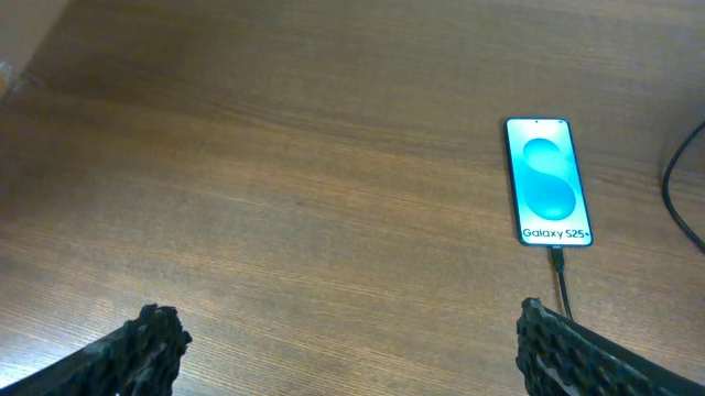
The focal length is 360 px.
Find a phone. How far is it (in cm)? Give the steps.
Location: (552, 216)
Edges: (512, 186), (580, 178)
Size in the image = √((580 - 512)² + (186 - 178)²) = 68 px
Physical size ≈ 7.9 cm
Depth = focal length · physical size / size in the image = 360 · 7.9 / 68 = 41.8 cm
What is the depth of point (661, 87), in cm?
45.1
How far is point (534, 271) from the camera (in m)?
0.37
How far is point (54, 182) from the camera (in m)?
0.42
